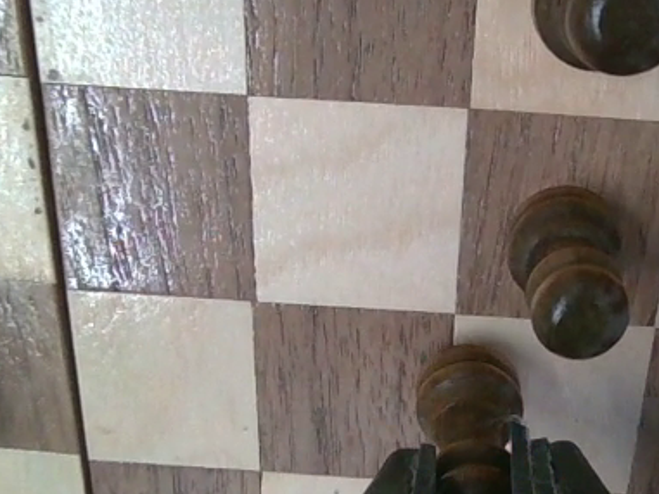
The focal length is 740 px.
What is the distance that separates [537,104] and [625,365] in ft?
0.138

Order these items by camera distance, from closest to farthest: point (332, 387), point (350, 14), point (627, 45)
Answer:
point (627, 45) < point (350, 14) < point (332, 387)

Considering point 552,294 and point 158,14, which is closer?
point 552,294

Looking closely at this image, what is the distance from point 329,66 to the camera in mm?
99

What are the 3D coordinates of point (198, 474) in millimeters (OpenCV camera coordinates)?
(-21, 37, 128)

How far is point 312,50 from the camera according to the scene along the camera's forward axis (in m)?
0.099

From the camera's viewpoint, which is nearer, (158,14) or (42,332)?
(158,14)

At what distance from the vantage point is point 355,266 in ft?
0.358

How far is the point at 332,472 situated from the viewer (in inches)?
4.85

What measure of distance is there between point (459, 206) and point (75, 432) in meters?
0.073

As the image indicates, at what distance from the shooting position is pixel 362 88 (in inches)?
3.92

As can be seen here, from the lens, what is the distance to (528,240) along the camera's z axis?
94mm

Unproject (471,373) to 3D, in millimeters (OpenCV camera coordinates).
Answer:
(20, 18, 104)

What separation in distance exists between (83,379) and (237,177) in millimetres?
43

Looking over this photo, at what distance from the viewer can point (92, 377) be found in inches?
4.92

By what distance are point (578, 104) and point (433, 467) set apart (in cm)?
5.0

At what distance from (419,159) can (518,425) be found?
3.8cm

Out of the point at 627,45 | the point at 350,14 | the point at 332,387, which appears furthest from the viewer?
the point at 332,387

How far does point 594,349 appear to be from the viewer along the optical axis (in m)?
0.080

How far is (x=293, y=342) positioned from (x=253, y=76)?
4.0 centimetres

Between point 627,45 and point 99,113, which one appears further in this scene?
point 99,113

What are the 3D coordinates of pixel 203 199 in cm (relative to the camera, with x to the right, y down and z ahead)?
(-1.7, -0.7, 11.0)

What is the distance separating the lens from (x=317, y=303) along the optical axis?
112 mm
